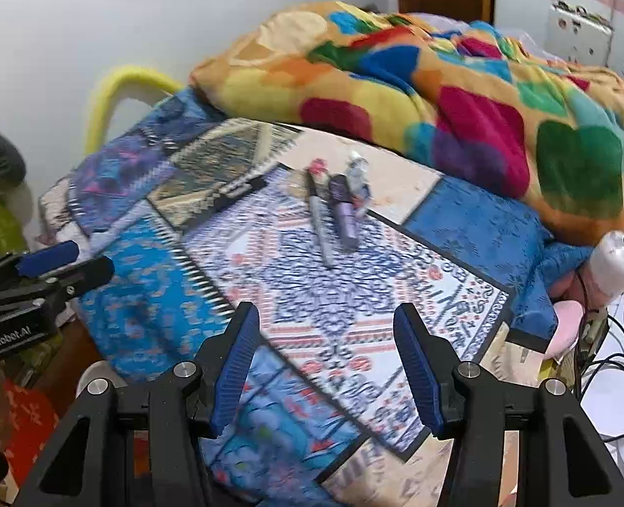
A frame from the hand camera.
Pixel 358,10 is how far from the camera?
About 700 mm
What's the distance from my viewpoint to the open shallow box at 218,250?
No open shallow box in view
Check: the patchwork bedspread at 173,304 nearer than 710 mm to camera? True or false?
True
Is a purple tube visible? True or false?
True
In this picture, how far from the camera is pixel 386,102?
About 423 mm
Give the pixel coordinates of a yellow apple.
No yellow apple in this image
